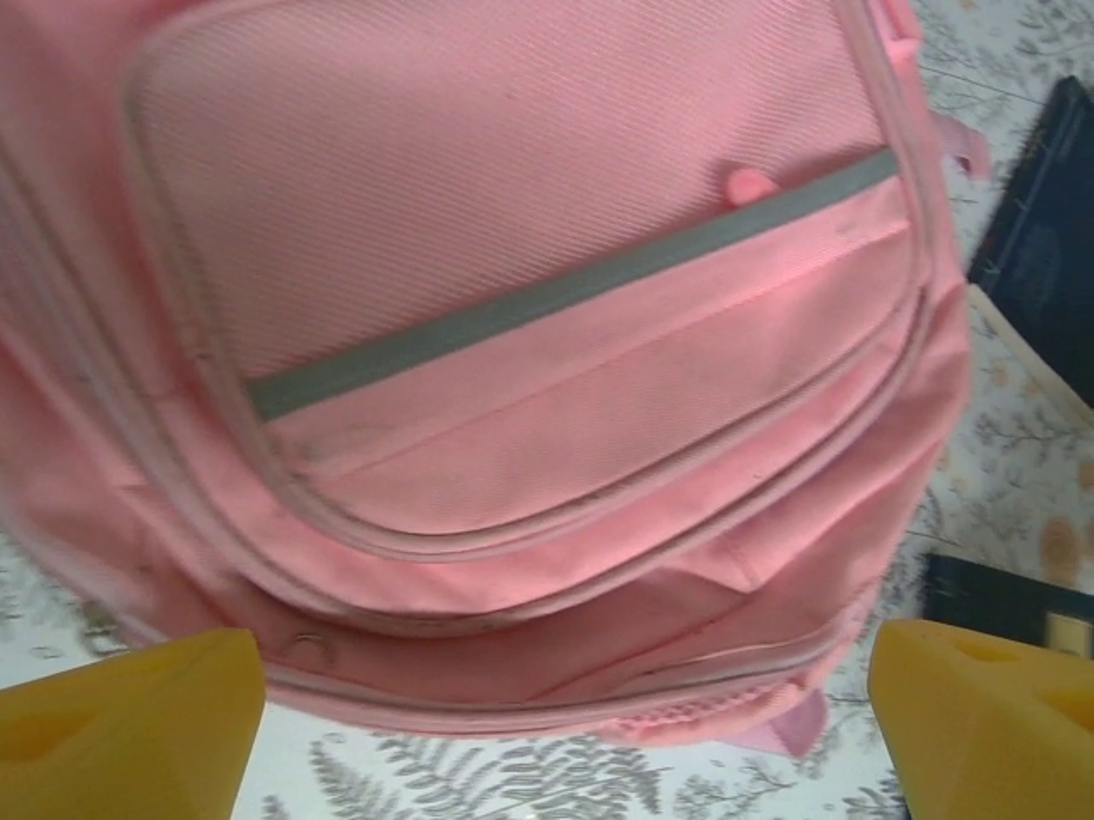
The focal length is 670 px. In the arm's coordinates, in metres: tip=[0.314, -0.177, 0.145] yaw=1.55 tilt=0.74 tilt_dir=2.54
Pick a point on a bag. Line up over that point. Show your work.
Bag: pixel (496, 354)
Spot straight below the gripper: (414, 590)
Error right in the picture ≈ 0.016 m
Error up in the picture ≈ 0.060 m
Picture right, in the arm's axes = (cos(yaw), sin(yaw)) = (cos(1.55), sin(1.55)) = (0.021, 1.000)
Picture up, in the arm's axes = (-sin(yaw), cos(yaw)) = (-1.000, 0.021)
Move = error right * picture right + error up * picture up = 0.016 * (0.021, 1.000) + 0.060 * (-1.000, 0.021) = (-0.060, 0.017) m
Goal = tip + move = (0.314, -0.177) + (-0.060, 0.017) = (0.254, -0.160) m
Length of the move = sqrt((-0.060)^2 + 0.017^2) = 0.062 m
Lined up to begin with (within 0.02 m)? 0.062 >= 0.02, so no
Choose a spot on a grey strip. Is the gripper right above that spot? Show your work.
Grey strip: pixel (286, 392)
Spot straight below the gripper: (414, 590)
Error right in the picture ≈ -0.034 m
Error up in the picture ≈ 0.047 m
Picture right, in the arm's axes = (cos(yaw), sin(yaw)) = (cos(1.55), sin(1.55)) = (0.021, 1.000)
Picture up, in the arm's axes = (-sin(yaw), cos(yaw)) = (-1.000, 0.021)
Move = error right * picture right + error up * picture up = -0.034 * (0.021, 1.000) + 0.047 * (-1.000, 0.021) = (-0.048, -0.033) m
Goal = tip + move = (0.314, -0.177) + (-0.048, -0.033) = (0.266, -0.210) m
Length of the move = sqrt((-0.048)^2 + (-0.033)^2) = 0.058 m
Lined up (within 0.02 m)? 0.058 >= 0.02, so no
